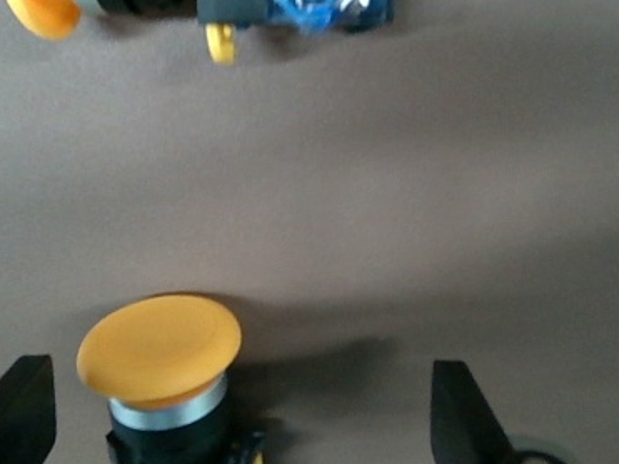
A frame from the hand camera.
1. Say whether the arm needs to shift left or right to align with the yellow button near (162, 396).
left
